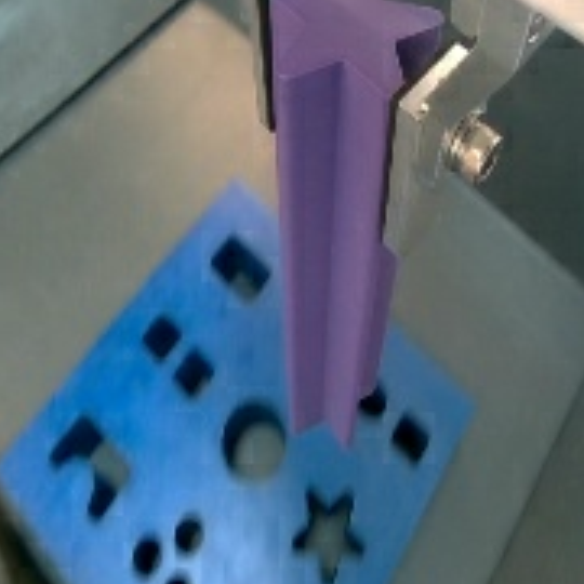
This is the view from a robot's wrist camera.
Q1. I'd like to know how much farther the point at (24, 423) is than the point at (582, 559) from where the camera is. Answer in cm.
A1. About 8.1 cm

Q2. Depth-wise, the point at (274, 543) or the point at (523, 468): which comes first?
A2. The point at (274, 543)

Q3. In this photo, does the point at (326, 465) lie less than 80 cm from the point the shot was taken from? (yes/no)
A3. Yes

